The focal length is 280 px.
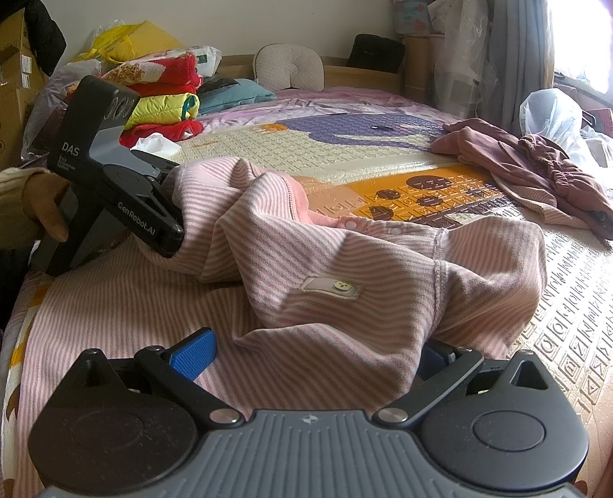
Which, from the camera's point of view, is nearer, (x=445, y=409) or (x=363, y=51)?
(x=445, y=409)

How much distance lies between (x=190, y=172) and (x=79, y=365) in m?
0.150

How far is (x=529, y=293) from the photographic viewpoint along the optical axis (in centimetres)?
11.4

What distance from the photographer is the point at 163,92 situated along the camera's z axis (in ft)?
1.535

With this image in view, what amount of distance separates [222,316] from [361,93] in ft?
4.931

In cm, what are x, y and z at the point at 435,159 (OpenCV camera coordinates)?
(21.1, -17.5, 42.6)

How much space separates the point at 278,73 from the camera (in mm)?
1163

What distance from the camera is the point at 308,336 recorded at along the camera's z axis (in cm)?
12.3

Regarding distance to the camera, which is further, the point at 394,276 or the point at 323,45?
the point at 323,45

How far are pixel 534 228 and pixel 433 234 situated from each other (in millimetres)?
74

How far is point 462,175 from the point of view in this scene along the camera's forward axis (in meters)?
0.376

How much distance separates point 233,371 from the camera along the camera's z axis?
134 mm

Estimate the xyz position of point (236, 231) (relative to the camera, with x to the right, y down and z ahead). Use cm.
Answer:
(-3.9, -1.8, 14.9)

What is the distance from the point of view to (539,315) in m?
0.157

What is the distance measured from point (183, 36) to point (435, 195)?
4.928 ft

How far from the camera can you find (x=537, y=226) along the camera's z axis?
14.0 cm

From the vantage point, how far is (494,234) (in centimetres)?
14.9

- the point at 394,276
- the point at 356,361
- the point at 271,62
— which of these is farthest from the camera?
the point at 271,62

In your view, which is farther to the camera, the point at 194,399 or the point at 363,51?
the point at 363,51

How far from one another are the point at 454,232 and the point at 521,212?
20.3cm

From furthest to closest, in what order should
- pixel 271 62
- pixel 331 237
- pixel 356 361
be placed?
pixel 271 62
pixel 331 237
pixel 356 361

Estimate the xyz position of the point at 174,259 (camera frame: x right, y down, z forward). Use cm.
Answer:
(-8.4, -0.3, 16.5)

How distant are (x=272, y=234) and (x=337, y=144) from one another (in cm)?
36.2
